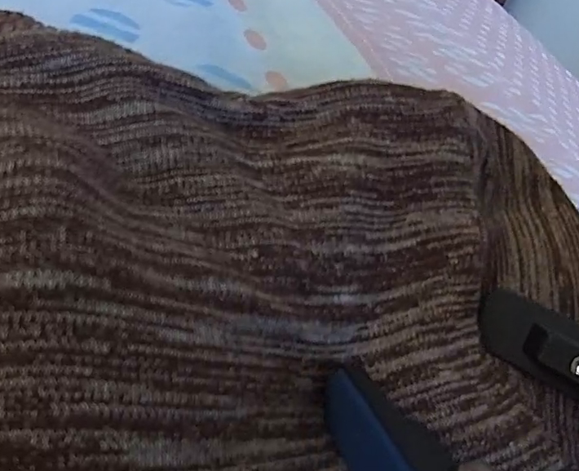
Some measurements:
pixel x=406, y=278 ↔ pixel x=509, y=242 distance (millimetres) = 47
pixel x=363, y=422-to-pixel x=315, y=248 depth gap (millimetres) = 37
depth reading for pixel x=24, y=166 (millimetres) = 85
